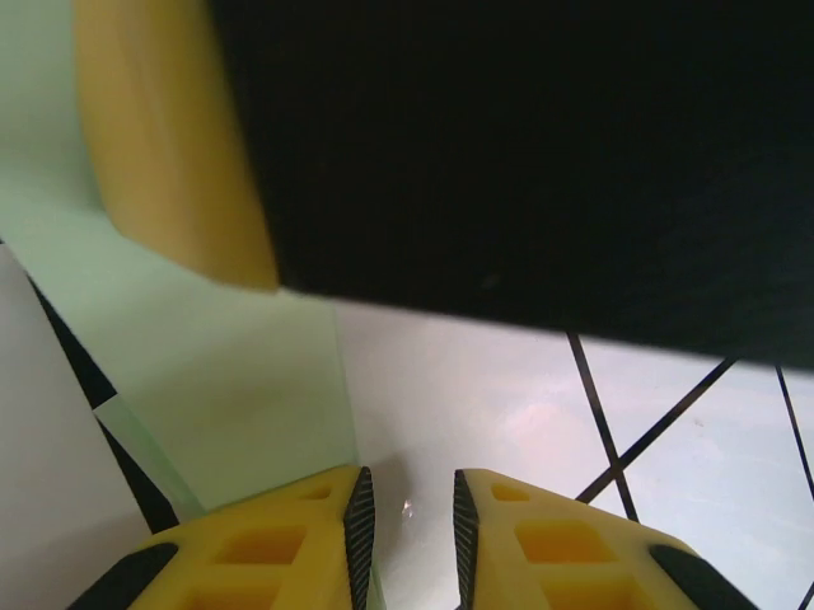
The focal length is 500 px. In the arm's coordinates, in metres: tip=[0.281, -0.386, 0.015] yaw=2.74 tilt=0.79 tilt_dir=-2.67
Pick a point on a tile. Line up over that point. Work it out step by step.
Tile: pixel (450, 394)
Spot straight below the gripper: (389, 482)
Error right in the image ≈ 0.014 m
Error up in the image ≈ 0.017 m
Image right, in the arm's axes = (cos(yaw), sin(yaw)) = (cos(2.74), sin(2.74)) = (-0.920, 0.391)
Image up, in the arm's axes = (-sin(yaw), cos(yaw)) = (-0.391, -0.920)
Move = error right × image right + error up × image up = 0.014 × (-0.920, 0.391) + 0.017 × (-0.391, -0.920) = (-0.020, -0.010) m
New position = tip + move = (0.281, -0.386) + (-0.020, -0.010) = (0.261, -0.396) m
Distance to move = √((-0.020)² + (-0.010)²) = 0.022 m
Lined up already (within 0.02 m)? 0.022 ≥ 0.02, so no
